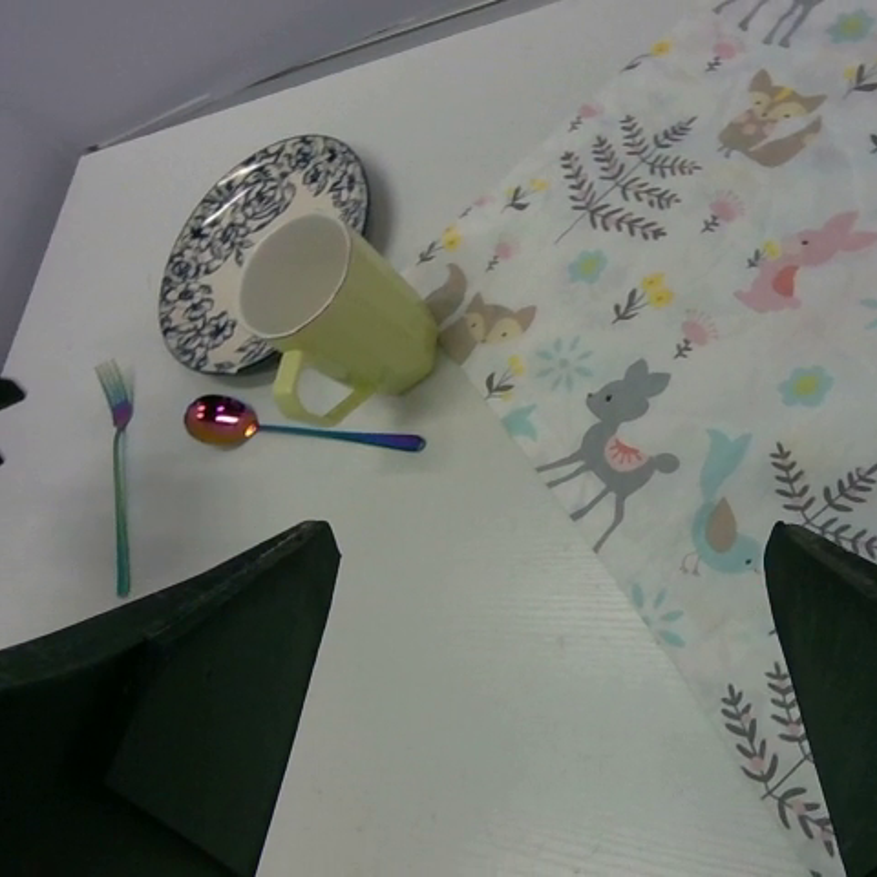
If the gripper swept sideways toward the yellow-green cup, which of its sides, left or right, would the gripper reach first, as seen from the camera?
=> right
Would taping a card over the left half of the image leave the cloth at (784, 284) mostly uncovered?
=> yes
